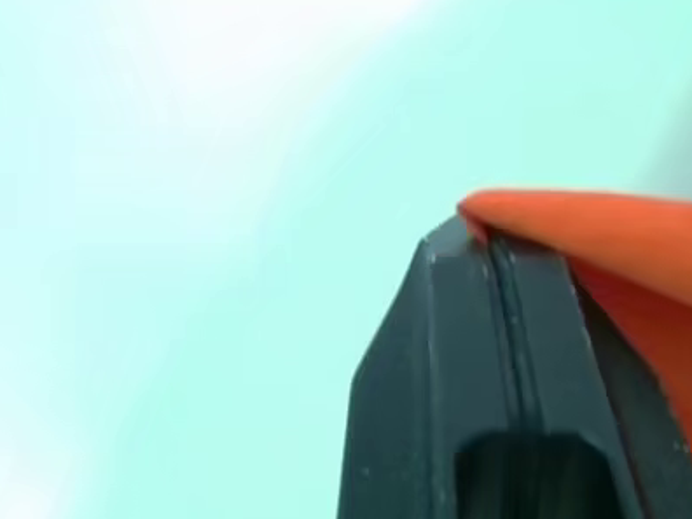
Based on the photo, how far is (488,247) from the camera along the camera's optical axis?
3.02 inches

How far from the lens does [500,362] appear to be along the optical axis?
0.210 ft

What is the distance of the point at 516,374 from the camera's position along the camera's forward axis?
63mm

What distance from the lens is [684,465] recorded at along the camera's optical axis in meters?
0.060

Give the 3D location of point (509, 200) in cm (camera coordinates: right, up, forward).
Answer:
(2.0, 0.7, 8.3)

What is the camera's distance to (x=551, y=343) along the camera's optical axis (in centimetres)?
6.5

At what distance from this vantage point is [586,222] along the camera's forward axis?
76 mm

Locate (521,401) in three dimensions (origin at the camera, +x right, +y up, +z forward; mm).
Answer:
(16, -13, 61)

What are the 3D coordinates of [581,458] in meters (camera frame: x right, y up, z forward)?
(0.021, -0.017, 0.060)

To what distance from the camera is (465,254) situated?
76mm

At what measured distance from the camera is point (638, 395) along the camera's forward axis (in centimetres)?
6.3

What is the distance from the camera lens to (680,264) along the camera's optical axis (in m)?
0.074
